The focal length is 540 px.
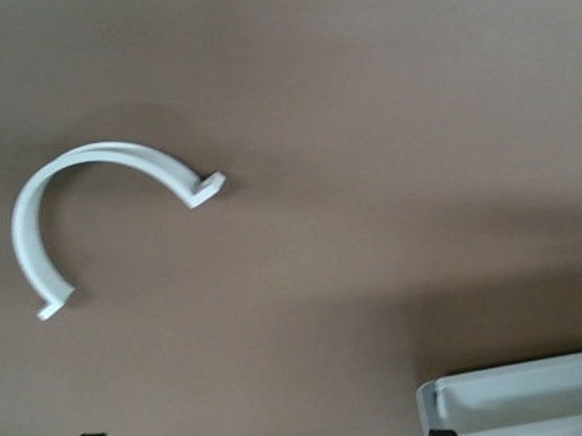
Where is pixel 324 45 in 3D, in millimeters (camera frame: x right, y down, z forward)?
(23, -118, 372)

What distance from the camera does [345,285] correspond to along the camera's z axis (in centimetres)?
45.3

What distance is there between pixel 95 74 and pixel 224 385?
29.5 centimetres

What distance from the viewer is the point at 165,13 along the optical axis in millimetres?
368

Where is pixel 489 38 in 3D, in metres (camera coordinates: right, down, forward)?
(0.135, -0.122, 0.365)

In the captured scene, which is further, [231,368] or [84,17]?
[231,368]

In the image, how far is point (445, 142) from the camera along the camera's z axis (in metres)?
0.40

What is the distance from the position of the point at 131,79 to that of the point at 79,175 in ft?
0.29

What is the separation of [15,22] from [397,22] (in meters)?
0.26

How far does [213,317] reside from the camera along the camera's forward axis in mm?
472

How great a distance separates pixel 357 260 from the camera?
44.2cm

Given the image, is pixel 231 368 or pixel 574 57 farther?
pixel 231 368

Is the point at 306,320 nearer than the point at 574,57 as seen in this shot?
No

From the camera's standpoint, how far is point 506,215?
1.379 feet

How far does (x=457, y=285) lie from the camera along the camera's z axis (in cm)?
44.9

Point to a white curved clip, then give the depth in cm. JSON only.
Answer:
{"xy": [28, 222], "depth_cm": 42.6}

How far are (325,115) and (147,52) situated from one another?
132 mm

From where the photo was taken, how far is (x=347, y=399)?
0.51 metres
